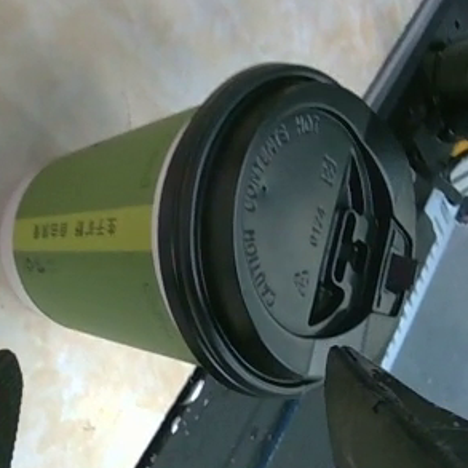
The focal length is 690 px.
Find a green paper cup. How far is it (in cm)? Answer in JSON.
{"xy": [205, 238], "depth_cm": 16.3}
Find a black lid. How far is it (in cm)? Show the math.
Pixel: (286, 214)
Opposite edges: (286, 66), (286, 393)
Span in pixels = 393 - 66 = 327 px
Actual span ≈ 8.5 cm
Distance = focal length * actual span / span in pixels = 690 * 8.5 / 327 = 17.9 cm
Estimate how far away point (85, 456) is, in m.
0.277
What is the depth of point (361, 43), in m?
0.418
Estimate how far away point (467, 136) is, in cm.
46.6
